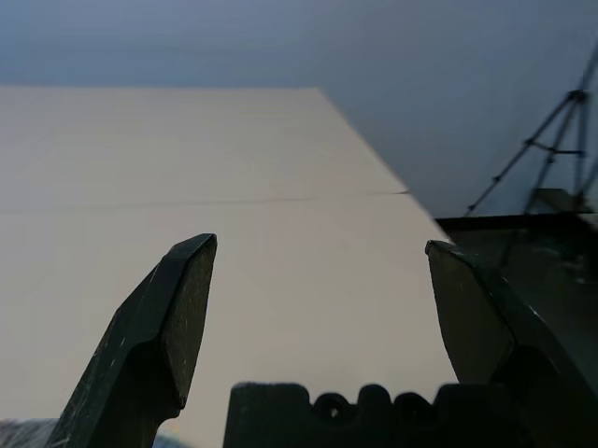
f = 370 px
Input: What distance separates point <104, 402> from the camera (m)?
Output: Roughly 0.062 metres from the viewpoint.
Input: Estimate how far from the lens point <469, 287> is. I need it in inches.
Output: The depth is 3.8 inches.
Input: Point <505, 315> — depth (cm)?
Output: Looks like 8.2 centimetres.
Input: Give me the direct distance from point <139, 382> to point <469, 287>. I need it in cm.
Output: I'd say 8.2 centimetres.
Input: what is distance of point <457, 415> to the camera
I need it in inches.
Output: Roughly 2.4 inches from the viewpoint.
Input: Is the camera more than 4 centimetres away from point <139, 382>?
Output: yes
